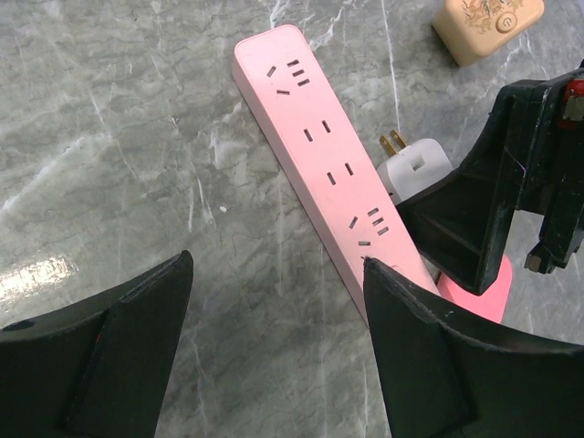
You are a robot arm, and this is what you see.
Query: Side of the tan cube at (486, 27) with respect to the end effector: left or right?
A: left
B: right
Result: B: right
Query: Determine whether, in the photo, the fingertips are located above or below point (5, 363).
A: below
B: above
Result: B: above
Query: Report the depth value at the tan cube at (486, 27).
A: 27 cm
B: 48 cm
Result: A: 27 cm
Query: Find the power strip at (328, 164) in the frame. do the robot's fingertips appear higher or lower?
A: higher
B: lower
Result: B: lower
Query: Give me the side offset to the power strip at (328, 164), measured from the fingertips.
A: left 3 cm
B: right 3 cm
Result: B: right 3 cm
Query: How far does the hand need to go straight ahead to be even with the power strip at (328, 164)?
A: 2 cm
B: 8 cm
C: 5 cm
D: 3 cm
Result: B: 8 cm
